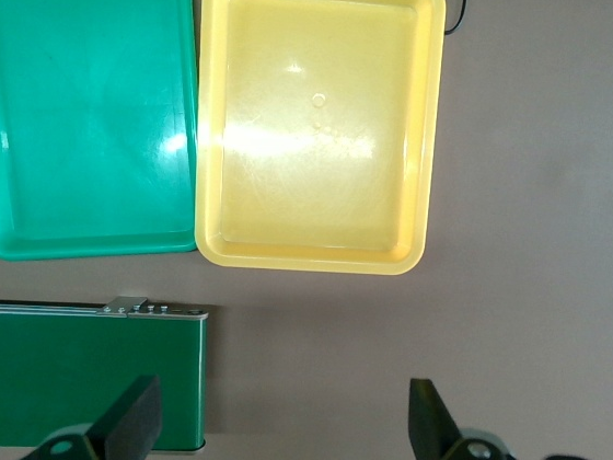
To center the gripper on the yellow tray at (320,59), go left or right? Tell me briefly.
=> Right, as far as I can tell.
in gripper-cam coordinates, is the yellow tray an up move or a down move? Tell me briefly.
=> Go up to aim at the yellow tray.
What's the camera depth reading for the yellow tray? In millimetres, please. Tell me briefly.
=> Its depth is about 489 millimetres.
